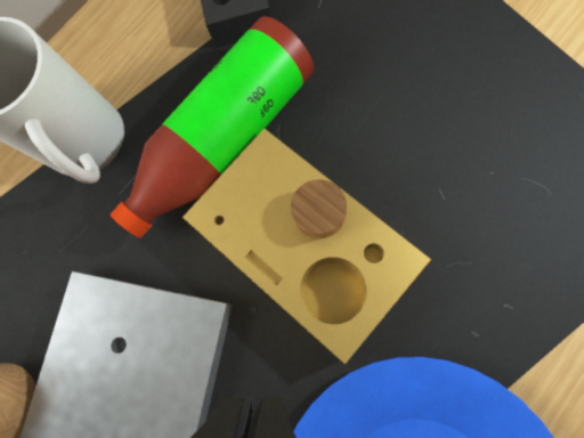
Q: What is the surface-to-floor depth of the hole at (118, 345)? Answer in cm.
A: 1.4
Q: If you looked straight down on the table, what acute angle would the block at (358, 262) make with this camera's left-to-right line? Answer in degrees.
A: 41
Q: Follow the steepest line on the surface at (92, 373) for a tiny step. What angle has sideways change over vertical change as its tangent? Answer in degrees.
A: 90
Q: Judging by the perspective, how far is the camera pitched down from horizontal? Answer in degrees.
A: 75
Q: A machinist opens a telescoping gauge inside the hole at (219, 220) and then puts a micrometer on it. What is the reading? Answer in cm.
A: 0.8
